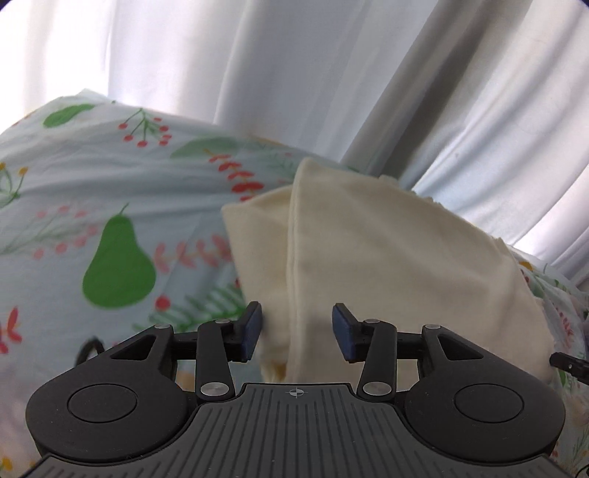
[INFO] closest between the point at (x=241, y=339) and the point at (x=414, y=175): the point at (x=241, y=339)
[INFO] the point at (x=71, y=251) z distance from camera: 0.159 m
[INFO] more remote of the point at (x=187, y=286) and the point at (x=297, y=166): the point at (x=297, y=166)
